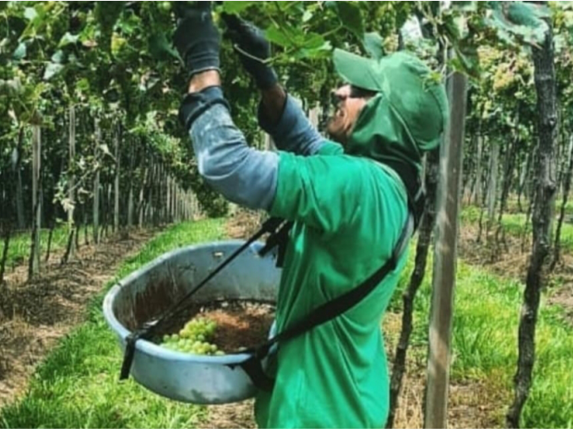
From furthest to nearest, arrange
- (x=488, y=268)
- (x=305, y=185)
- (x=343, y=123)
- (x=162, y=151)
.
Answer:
1. (x=162, y=151)
2. (x=488, y=268)
3. (x=343, y=123)
4. (x=305, y=185)

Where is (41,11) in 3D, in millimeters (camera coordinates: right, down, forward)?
(-379, -316, 1261)

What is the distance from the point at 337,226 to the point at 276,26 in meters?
0.63

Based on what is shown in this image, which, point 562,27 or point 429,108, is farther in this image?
point 562,27

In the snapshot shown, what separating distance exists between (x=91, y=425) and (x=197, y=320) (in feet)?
6.70

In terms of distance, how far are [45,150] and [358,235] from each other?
46.9 ft

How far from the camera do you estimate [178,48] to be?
59.2 inches

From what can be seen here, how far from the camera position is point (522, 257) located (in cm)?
970

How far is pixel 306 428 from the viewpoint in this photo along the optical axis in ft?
5.81

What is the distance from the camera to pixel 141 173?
602 inches

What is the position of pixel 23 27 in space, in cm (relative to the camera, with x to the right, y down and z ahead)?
(-51, -36, 158)

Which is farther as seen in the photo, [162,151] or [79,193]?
[162,151]

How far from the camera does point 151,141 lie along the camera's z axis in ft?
48.4

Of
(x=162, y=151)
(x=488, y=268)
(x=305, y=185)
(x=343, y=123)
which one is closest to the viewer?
(x=305, y=185)

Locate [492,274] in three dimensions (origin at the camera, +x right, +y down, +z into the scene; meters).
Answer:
(2.23, 0.65, 8.94)

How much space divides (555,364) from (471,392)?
79 centimetres

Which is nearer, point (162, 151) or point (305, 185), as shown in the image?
point (305, 185)

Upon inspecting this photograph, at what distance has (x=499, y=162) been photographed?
24.6 m

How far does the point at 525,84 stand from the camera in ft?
31.8

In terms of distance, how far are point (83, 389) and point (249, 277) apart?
2502mm

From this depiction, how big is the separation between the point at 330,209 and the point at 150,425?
2.58m

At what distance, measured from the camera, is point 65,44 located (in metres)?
1.60

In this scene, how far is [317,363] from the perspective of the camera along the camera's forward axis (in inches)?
70.5
